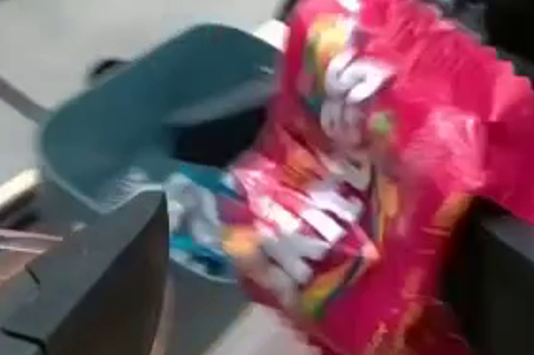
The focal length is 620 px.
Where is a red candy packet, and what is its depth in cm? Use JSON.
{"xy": [411, 130], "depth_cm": 9.7}
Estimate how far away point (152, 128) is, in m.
0.571
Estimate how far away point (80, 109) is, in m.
0.435
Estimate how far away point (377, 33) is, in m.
0.108
